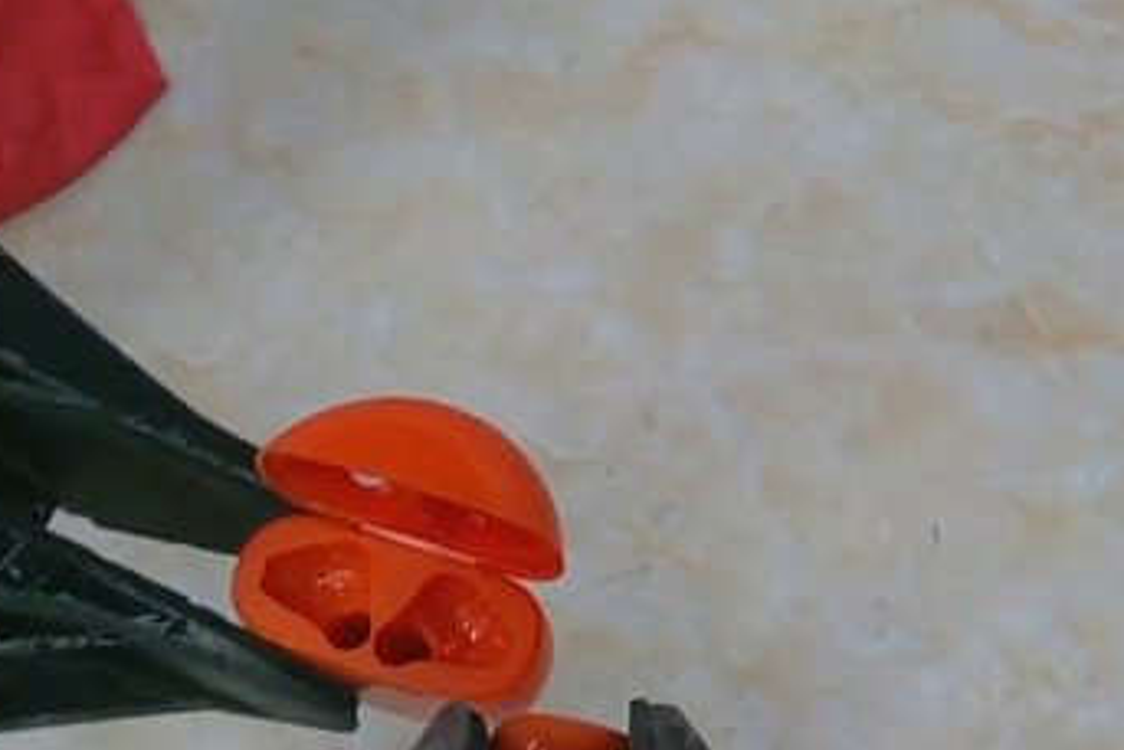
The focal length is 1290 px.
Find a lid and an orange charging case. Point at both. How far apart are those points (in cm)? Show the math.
Lid: at (398, 463), depth: about 17.8 cm
Orange charging case: at (391, 591), depth: about 18.5 cm
Gap across the image: about 1.8 cm
Depth gap = 18.5 - 17.8 = 0.7 cm
Distance = sqrt(gap across the image^2 + depth gap^2) = sqrt(1.8^2 + 0.7^2) = 1.9 cm
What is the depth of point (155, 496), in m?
0.210
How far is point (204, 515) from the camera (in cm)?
20.9
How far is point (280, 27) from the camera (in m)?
0.553
